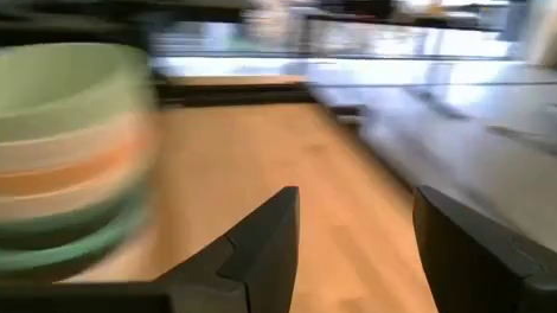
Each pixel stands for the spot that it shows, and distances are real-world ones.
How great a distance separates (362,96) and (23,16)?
116.34 inches

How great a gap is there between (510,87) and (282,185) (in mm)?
4489

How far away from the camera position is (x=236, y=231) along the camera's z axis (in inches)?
3.08

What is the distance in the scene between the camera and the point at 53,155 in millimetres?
259

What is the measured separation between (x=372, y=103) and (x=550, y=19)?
239.0 cm

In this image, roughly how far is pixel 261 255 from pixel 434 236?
0.04 meters

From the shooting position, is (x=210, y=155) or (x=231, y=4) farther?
(x=231, y=4)

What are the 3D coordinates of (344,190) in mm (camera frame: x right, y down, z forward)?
(102, 51, 582)

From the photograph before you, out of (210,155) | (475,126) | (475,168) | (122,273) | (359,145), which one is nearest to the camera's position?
(122,273)

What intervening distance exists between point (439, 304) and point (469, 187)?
8.131 ft

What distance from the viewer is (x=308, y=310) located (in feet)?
1.29

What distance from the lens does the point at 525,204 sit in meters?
2.16

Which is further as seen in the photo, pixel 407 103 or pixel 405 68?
pixel 405 68

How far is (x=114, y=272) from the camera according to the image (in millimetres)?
344

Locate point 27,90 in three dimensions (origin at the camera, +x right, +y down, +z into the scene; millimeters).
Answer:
(-210, -56, 347)

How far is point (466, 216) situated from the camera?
0.261 ft

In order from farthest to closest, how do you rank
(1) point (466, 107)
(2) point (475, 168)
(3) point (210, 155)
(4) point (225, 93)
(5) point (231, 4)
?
(1) point (466, 107)
(2) point (475, 168)
(5) point (231, 4)
(4) point (225, 93)
(3) point (210, 155)

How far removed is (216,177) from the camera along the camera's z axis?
1.918 feet

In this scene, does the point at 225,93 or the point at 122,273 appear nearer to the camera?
the point at 122,273

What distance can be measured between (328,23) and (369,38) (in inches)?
70.04

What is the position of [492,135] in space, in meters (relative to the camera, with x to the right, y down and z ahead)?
(1.765, -0.168, 2.976)

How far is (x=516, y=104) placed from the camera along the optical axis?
3.61m

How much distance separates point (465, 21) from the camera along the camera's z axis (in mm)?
2870
